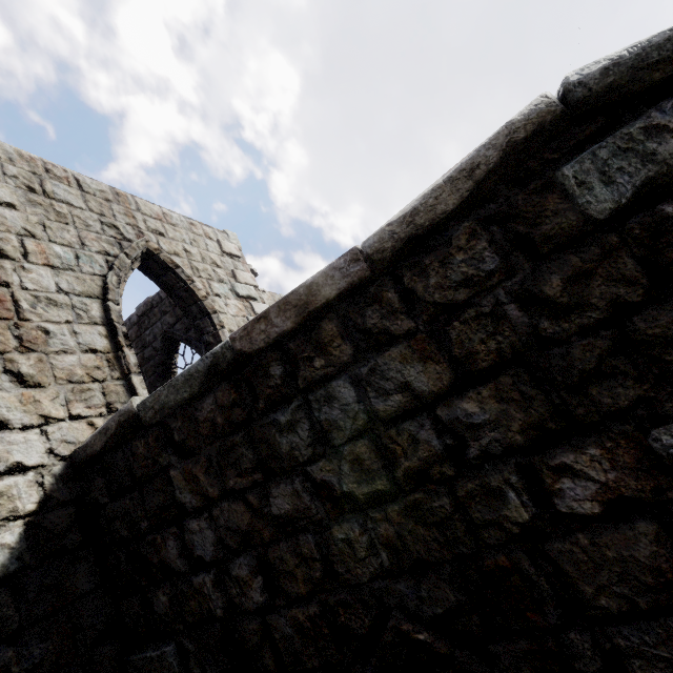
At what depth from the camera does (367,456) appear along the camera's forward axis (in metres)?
2.13

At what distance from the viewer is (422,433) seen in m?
1.99

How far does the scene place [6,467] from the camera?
306cm

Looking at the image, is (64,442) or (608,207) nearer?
(608,207)

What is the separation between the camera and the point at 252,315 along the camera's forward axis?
766cm

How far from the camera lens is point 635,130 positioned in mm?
1570

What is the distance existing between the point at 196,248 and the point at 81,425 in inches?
176

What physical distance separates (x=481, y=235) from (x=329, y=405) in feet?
4.54

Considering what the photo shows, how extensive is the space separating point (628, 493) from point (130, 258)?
21.2 ft

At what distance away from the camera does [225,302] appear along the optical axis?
7062mm

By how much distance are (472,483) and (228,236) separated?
8254 millimetres

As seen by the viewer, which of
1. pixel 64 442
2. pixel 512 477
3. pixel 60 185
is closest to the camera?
pixel 512 477

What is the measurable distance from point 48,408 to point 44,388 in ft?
0.76

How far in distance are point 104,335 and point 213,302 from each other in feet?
8.04

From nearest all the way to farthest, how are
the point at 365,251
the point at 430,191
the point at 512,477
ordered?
the point at 512,477 < the point at 430,191 < the point at 365,251

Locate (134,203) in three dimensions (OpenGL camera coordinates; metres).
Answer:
(-3.77, 2.48, -6.27)

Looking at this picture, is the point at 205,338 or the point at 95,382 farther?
the point at 205,338

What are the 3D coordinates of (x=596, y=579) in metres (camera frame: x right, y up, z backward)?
(1.26, -1.18, -1.63)

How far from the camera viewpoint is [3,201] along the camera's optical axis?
427 centimetres

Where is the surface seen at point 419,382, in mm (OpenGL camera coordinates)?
(492, -272, -2004)

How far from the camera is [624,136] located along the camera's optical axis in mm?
1587

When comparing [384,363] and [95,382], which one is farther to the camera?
[95,382]

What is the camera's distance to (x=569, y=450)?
168cm
